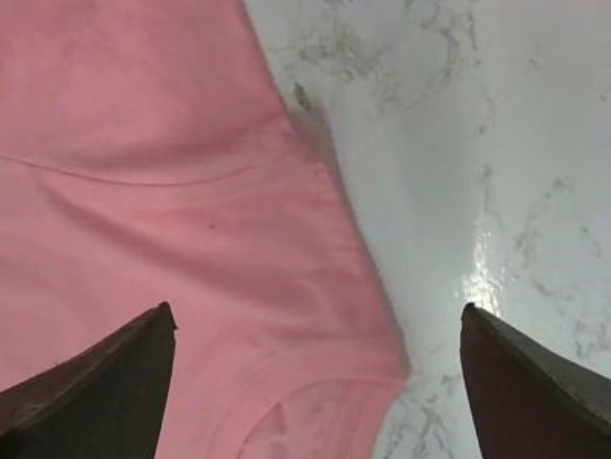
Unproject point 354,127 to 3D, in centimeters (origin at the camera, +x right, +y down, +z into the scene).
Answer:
(2.2, -4.7, 27.4)

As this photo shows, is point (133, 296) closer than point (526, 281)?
No

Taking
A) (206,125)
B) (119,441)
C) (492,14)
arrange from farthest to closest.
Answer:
(206,125), (492,14), (119,441)

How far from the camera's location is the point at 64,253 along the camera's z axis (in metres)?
0.305

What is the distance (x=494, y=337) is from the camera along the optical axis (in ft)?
0.398

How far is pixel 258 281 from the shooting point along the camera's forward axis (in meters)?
0.287

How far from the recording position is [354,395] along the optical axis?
0.286 meters

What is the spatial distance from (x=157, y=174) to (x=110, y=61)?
5.9cm

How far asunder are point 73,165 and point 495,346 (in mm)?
241

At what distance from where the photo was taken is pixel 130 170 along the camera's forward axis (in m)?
0.291

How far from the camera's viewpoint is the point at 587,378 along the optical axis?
95 mm

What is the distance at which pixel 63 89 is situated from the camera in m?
0.294

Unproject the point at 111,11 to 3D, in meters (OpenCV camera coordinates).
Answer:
(-0.092, -0.103, 0.285)

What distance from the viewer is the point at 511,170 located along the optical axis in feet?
0.867

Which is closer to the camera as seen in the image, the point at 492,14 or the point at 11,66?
the point at 492,14

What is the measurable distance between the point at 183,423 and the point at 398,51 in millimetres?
211

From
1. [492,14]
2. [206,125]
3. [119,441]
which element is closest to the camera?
[119,441]

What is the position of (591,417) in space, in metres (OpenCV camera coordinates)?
(0.039, 0.026, 0.079)

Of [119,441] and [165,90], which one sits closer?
[119,441]

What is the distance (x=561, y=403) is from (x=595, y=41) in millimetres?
214

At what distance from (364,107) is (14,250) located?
19.4 cm

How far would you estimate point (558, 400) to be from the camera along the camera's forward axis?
88 millimetres

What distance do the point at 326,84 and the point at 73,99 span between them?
125 millimetres
